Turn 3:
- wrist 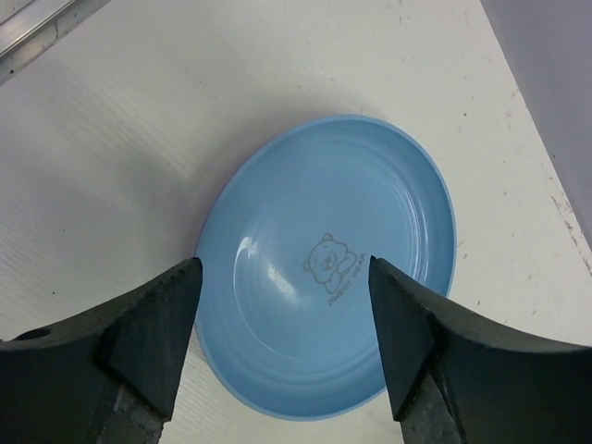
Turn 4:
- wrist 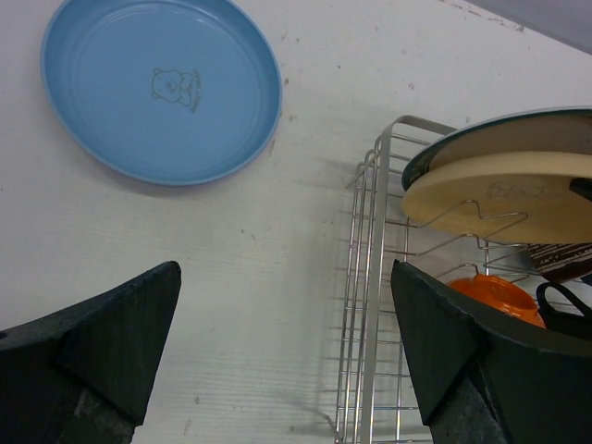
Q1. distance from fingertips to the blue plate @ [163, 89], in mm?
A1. about 266 mm

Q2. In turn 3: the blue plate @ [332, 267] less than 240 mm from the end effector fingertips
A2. yes

